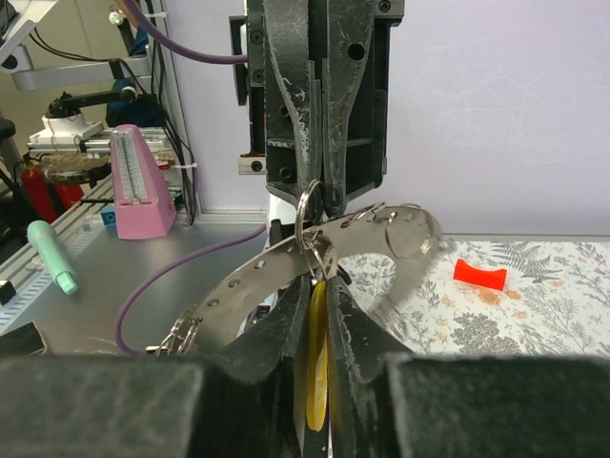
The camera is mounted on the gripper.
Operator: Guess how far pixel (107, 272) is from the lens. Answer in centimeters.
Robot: roughly 70 cm
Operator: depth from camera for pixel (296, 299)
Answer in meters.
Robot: roughly 0.12 m
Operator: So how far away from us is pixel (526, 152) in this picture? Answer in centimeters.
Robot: roughly 75 cm
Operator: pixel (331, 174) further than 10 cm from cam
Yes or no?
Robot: yes
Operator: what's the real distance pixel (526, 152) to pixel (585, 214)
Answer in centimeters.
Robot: roughly 19 cm
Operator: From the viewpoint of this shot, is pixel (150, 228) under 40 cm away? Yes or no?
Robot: no
